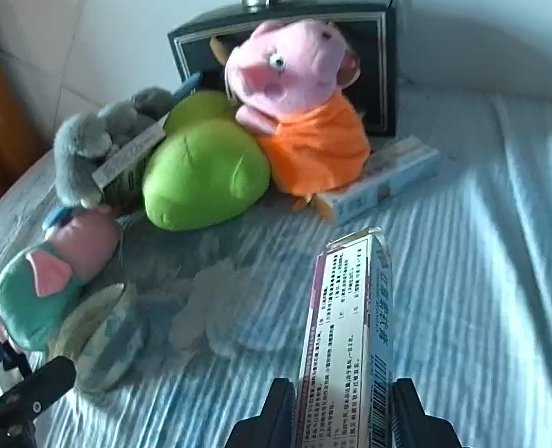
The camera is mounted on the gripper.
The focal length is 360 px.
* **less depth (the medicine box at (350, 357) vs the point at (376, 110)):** the medicine box at (350, 357)
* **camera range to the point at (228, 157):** 32.6 centimetres
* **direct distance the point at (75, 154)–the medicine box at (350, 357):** 33.9 centimetres
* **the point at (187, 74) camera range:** 44.6 centimetres
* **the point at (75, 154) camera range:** 32.6 centimetres
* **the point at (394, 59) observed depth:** 36.6 centimetres
